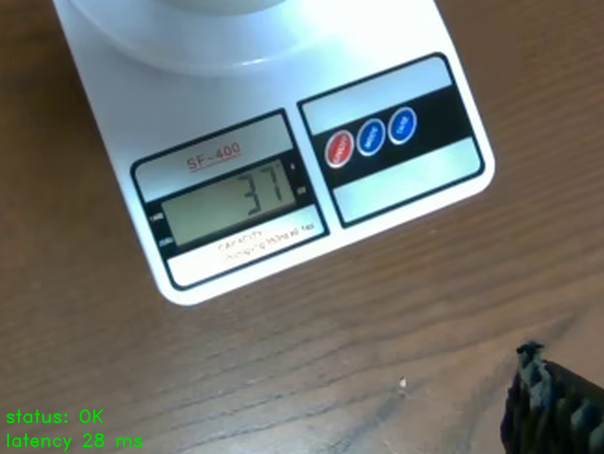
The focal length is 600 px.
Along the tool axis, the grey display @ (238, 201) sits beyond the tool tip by 5.9 in.
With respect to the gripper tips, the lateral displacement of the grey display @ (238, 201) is 0.2 in to the right.
